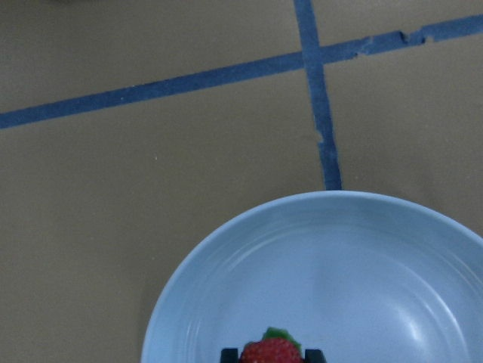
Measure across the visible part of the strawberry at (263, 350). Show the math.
Physical size ~ 2.3 cm
Edge pixels: (244, 350), (298, 350)
Apparent size = 298 - 244 = 54 px
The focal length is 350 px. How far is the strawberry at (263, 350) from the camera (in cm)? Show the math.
Distance = focal length * physical size / apparent size = 350 * 2.3 / 54 = 14.9 cm
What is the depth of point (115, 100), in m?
0.209
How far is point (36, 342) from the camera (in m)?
0.217
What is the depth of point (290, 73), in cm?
19.4
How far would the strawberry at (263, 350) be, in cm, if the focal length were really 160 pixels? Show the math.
Distance = focal length * physical size / apparent size = 160 * 2.3 / 54 = 6.8 cm
